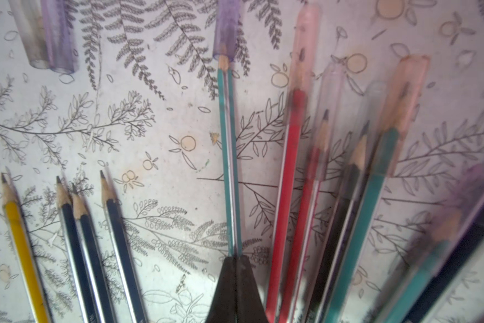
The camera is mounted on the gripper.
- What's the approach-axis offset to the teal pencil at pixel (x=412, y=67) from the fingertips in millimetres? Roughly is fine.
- 23 millimetres from the fingertips.
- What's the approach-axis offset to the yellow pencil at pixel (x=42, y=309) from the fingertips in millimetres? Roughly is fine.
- 10 millimetres from the fingertips.
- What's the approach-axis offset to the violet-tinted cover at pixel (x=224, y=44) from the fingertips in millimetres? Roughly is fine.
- 42 millimetres from the fingertips.
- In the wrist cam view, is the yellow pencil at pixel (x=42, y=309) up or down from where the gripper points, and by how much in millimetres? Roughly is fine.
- Shift 55 millimetres down to line up.
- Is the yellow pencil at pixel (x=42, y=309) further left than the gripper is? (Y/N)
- Y.
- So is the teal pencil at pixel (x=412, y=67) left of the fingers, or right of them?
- It's right for the teal pencil at pixel (x=412, y=67).
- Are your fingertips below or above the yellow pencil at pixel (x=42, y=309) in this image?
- The fingertips appear above the yellow pencil at pixel (x=42, y=309) in the image.
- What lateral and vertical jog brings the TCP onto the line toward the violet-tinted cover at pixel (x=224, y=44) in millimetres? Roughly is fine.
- Slide 6 millimetres to the left and 96 millimetres up.
